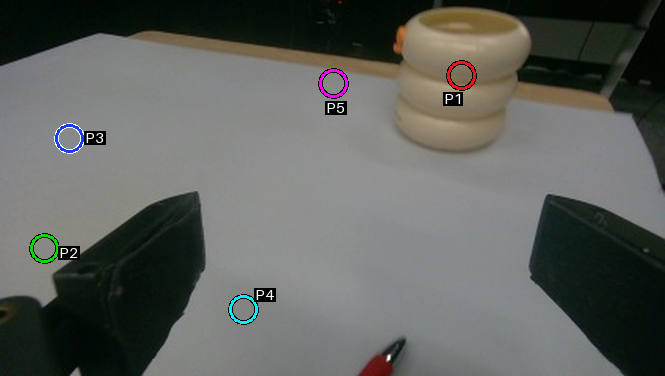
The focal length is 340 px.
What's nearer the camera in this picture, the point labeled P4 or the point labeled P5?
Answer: The point labeled P4.
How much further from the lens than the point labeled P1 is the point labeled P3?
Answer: Approximately 3.3 in.
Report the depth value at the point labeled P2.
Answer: Approximately 9.2 in.
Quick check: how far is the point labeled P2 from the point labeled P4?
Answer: Approximately 6.1 in.
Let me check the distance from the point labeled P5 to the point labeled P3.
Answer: Approximately 11.5 in.
